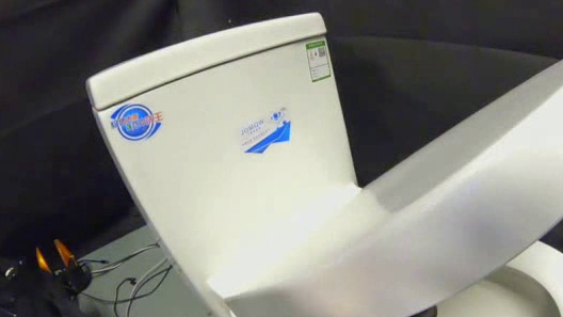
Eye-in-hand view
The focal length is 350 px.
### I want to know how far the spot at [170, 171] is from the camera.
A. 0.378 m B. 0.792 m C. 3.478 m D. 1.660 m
A

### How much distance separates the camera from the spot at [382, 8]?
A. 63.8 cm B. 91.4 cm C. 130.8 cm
A

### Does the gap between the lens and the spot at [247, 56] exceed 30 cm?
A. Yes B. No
A

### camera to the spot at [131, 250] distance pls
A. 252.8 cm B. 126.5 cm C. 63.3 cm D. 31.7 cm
B

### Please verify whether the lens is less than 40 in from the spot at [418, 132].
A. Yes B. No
A

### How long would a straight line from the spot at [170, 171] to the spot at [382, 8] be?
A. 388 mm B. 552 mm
B

